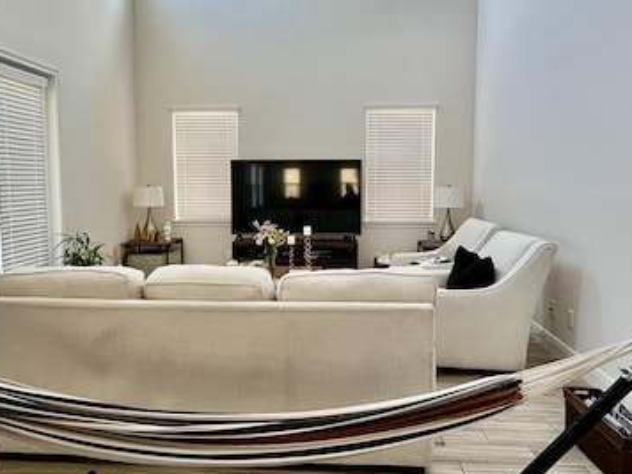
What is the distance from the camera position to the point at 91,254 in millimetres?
4407

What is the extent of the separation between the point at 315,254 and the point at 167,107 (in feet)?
8.62

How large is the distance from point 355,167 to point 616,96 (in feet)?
10.9

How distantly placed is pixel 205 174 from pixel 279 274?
2.52 metres

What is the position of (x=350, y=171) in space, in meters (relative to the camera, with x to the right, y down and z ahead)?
(0.42, -0.79, 5.79)

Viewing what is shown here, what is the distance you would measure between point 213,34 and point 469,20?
3075 millimetres

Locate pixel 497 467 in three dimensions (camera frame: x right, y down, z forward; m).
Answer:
(0.81, 1.02, 2.19)

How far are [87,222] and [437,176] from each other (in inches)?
156

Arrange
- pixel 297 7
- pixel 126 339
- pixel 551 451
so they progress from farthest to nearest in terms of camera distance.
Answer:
pixel 297 7, pixel 126 339, pixel 551 451

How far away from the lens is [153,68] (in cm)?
598

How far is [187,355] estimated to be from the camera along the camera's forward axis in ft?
6.57

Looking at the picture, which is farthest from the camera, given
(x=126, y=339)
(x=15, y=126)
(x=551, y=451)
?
(x=15, y=126)

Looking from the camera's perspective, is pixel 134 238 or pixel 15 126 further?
pixel 134 238

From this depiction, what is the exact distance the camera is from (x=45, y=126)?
4.31 m

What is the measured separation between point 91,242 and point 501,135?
4.29 meters

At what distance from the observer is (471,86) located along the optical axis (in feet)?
18.8

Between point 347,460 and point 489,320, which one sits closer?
point 347,460

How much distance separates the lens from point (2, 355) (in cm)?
210

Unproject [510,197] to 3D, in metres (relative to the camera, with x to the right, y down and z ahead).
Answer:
(1.82, -0.37, 4.52)

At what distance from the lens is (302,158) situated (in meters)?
5.94

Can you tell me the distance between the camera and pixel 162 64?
19.6ft

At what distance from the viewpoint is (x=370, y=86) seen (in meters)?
5.84

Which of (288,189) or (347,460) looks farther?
(288,189)
